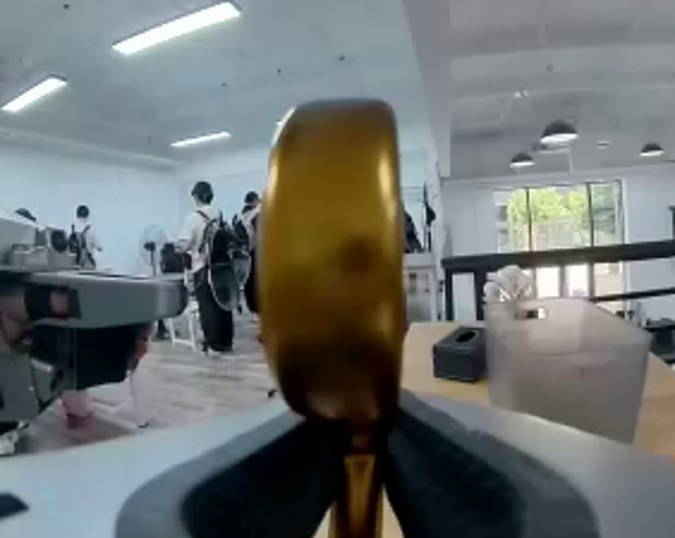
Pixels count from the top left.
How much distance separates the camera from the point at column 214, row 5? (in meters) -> About 2.05 meters
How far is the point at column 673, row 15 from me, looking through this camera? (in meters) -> About 2.83 meters
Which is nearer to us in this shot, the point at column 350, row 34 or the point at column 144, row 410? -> The point at column 144, row 410
